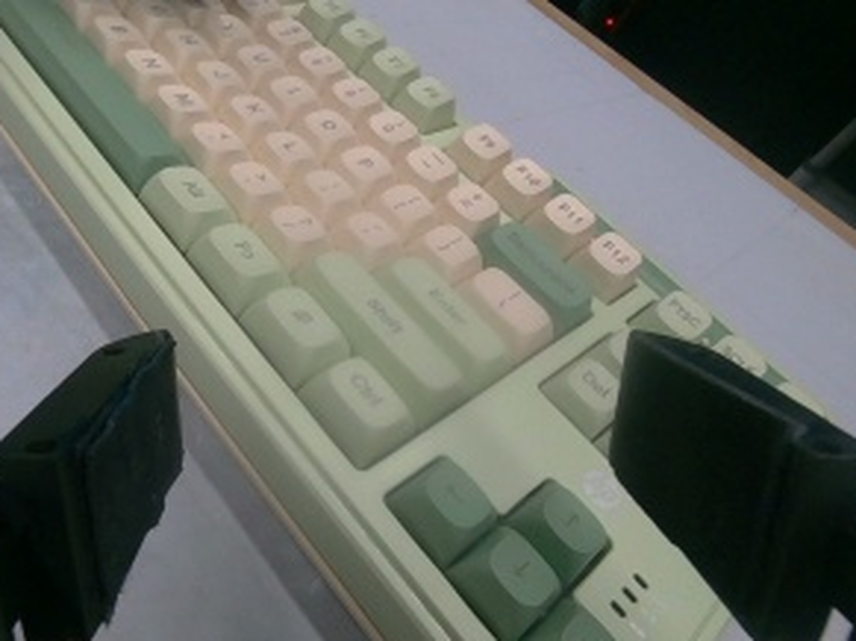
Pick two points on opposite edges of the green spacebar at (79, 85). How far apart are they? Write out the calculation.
Actual size ≈ 1.8 cm
Edges: (60, 101), (106, 65)
Apparent size = √((106 - 60)² + (101 - 65)²) = 58 px
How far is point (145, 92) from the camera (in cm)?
18.7
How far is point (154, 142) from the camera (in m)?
0.172
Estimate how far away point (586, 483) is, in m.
0.151
